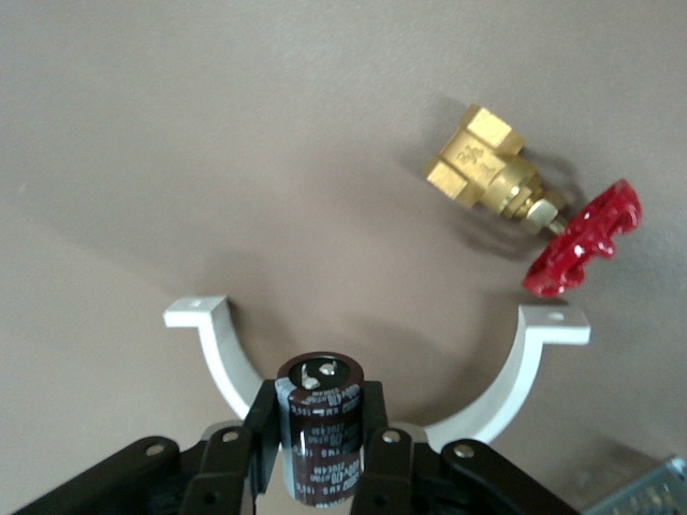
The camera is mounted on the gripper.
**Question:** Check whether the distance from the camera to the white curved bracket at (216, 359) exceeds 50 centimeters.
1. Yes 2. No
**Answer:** 2.

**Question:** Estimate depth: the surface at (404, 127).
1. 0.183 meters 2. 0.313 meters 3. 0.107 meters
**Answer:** 1.

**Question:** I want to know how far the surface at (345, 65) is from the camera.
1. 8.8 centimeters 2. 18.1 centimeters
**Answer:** 2.

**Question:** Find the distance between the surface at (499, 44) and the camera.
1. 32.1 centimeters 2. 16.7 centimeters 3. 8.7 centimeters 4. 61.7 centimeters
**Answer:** 2.

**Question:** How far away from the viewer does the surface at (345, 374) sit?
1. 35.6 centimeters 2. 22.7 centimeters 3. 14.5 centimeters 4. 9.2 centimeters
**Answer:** 3.

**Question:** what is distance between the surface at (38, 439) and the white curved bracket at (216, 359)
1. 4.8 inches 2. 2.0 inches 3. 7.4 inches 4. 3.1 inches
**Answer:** 3.

